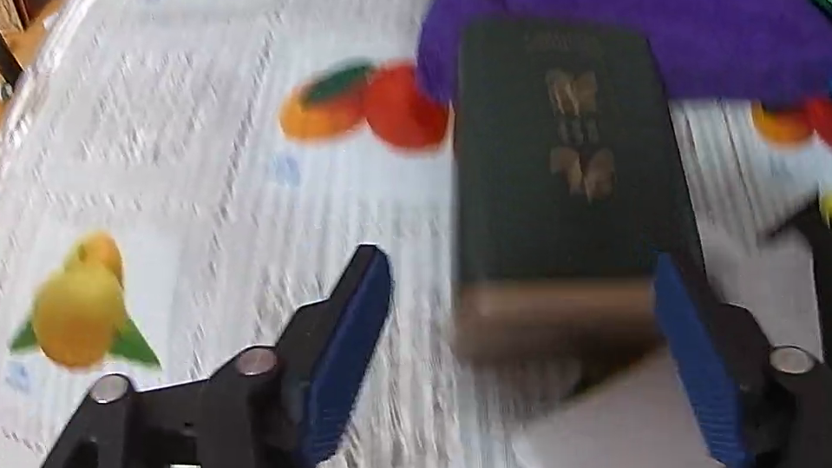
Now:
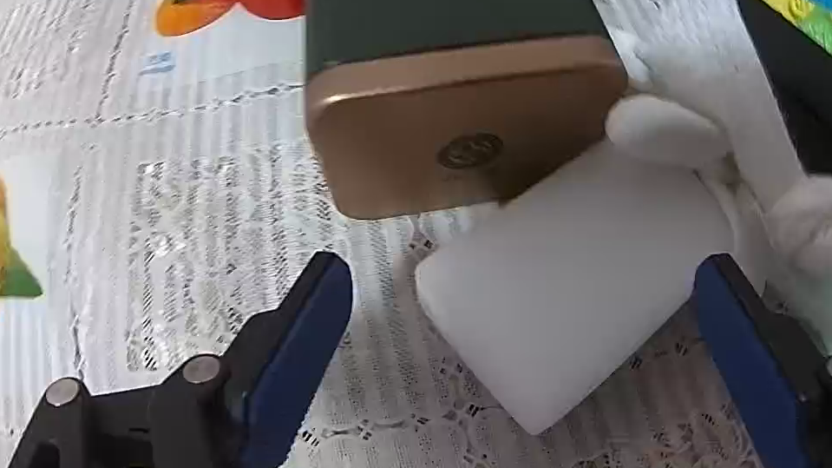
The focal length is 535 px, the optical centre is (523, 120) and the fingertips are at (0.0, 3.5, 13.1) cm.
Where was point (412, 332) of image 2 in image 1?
[498, 460]
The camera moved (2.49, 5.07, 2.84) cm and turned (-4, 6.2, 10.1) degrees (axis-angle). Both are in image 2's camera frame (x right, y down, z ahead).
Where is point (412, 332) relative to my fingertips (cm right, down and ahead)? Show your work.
Same point in image 1: (498, 460)
Lens distortion: too large to triangulate
Estimated depth ≈ 14.1 cm
Right of the camera ≈ -3.1 cm
Down from the camera ≈ 6.0 cm
Offset = (right, down, depth) - fingertips = (-3.1, 6.0, 14.1) - (0.0, 3.5, 13.1) = (-3.1, 2.5, 1.0) cm
Between the fingers? no
